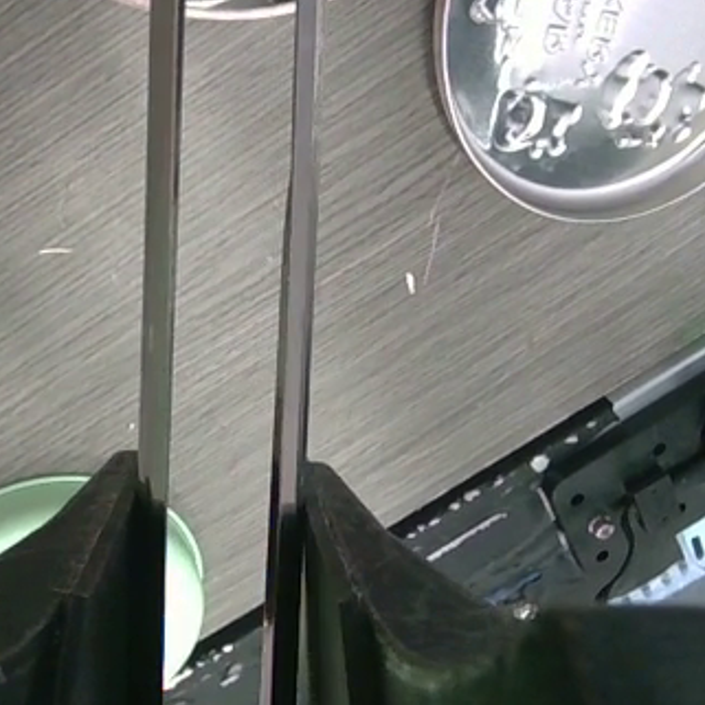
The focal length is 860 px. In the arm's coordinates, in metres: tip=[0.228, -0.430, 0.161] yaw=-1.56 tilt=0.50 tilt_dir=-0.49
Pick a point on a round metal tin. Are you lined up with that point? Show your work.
Round metal tin: at (633, 9)
Going straight down, the gripper lands at: (104, 240)
Gap right in the picture ≈ 0.172 m
Gap up in the picture ≈ 0.070 m
Picture right, in the arm's axes = (cos(yaw), sin(yaw)) = (cos(-1.56), sin(-1.56)) = (0.011, -1.000)
Picture up, in the arm's axes = (-sin(yaw), cos(yaw)) = (1.000, 0.011)
Move = gap right · picture right + gap up · picture up = 0.172 · (0.011, -1.000) + 0.070 · (1.000, 0.011) = (0.072, -0.171) m
Goal = tip + move = (0.228, -0.430) + (0.072, -0.171) = (0.300, -0.601) m
Distance to move = √(0.072² + (-0.171)²) = 0.186 m
Lined up (within 0.02 m)? 0.186 ≥ 0.02, so no
